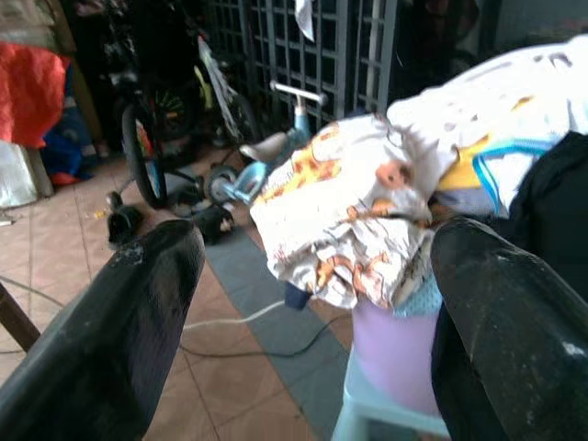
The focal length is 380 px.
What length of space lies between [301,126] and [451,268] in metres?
1.50

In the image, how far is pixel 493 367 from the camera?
0.07 meters

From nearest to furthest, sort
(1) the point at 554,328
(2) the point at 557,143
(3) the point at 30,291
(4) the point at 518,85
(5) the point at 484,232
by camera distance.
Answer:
(1) the point at 554,328, (5) the point at 484,232, (2) the point at 557,143, (4) the point at 518,85, (3) the point at 30,291

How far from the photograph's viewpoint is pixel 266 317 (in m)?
1.15

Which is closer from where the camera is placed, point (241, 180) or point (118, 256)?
point (118, 256)

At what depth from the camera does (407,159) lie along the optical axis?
43.2cm

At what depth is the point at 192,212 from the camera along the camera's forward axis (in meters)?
1.56

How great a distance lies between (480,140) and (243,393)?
32.83 inches

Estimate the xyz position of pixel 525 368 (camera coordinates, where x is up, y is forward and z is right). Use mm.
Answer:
(-26, 66, 39)

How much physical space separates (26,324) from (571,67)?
1237 millimetres

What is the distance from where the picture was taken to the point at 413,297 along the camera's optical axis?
0.41m

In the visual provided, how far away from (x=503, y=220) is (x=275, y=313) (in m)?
0.86

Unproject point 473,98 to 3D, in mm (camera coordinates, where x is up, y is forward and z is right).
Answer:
(146, 464, 211)

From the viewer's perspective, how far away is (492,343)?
7.4 centimetres

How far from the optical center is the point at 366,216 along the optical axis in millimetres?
410

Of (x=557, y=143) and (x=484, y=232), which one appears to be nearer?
(x=484, y=232)

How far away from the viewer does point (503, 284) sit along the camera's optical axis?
0.07 metres

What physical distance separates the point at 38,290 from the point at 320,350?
3.220 feet

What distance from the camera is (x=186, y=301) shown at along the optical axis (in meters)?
0.09

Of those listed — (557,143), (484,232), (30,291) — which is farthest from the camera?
(30,291)

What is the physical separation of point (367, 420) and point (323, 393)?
233 mm

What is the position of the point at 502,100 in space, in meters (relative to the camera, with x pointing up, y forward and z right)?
(0.135, 0.435, 0.231)

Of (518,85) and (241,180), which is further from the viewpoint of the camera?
(241,180)
